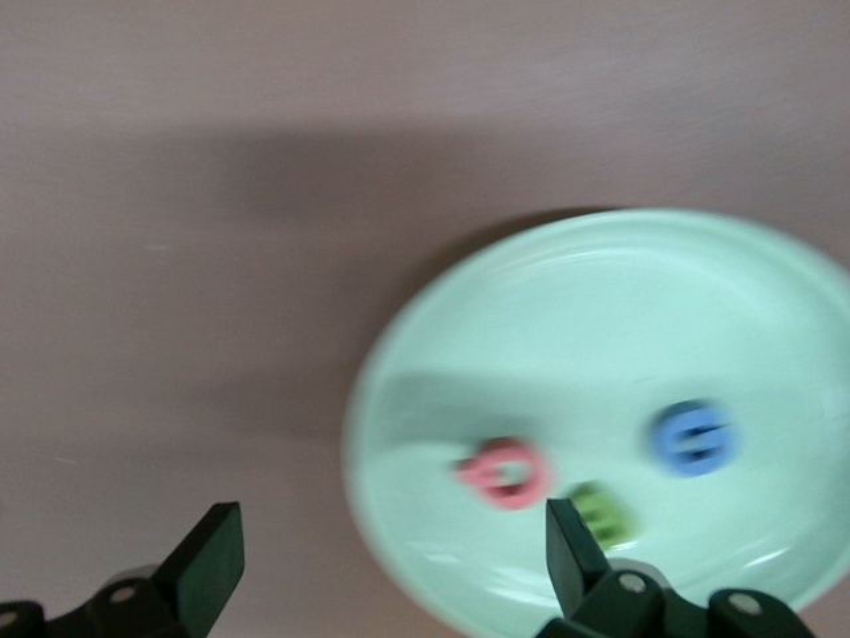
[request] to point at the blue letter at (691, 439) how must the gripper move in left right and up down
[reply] 4.6 inches to the right, 0.3 inches up
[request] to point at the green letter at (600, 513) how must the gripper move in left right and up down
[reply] 3.4 inches to the right, 1.1 inches down
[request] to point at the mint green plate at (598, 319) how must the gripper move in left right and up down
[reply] 3.0 inches to the right, 2.2 inches up
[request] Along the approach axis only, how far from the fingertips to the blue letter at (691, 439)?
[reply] 1.6 inches
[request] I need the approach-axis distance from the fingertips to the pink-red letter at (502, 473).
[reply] 2.1 inches
